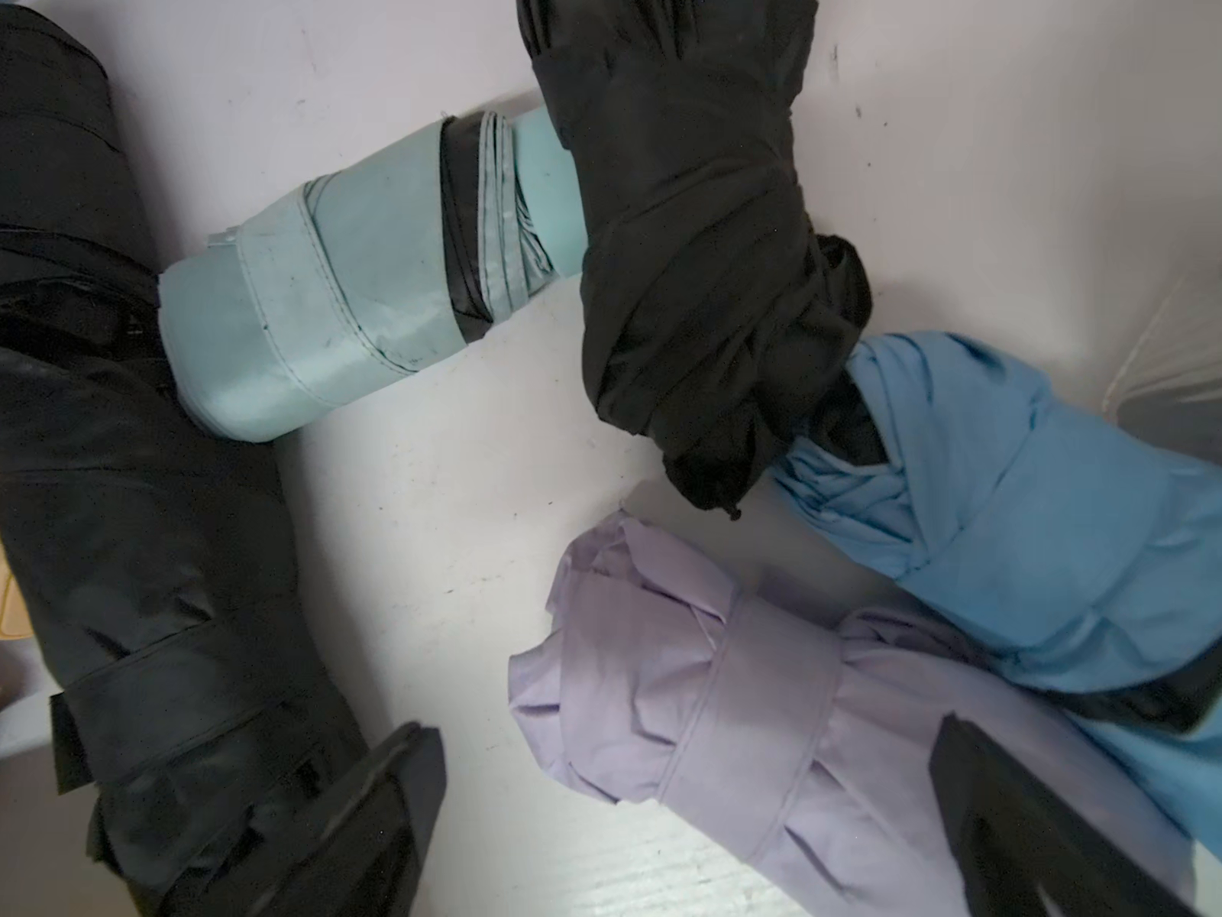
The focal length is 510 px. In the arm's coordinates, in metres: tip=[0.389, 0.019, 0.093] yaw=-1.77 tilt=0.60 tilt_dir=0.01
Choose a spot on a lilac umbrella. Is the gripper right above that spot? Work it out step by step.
Lilac umbrella: at (685, 714)
Going straight down, the gripper lands at: (702, 692)
Gap right in the picture ≈ -0.004 m
Gap up in the picture ≈ -0.005 m
Picture right, in the arm's axes = (cos(yaw), sin(yaw)) = (cos(-1.77), sin(-1.77)) = (-0.198, -0.980)
Picture up, in the arm's axes = (-sin(yaw), cos(yaw)) = (0.980, -0.198)
Move = gap right * picture right + gap up * picture up = -0.004 * (-0.198, -0.980) + (-0.005) * (0.980, -0.198) = (-0.004, 0.005) m
New position = tip + move = (0.389, 0.019) + (-0.004, 0.005) = (0.385, 0.024) m
Length of the move = sqrt((-0.004)^2 + 0.005^2) = 0.006 m
Lined up (within 0.02 m)? 0.006 < 0.02, so yes
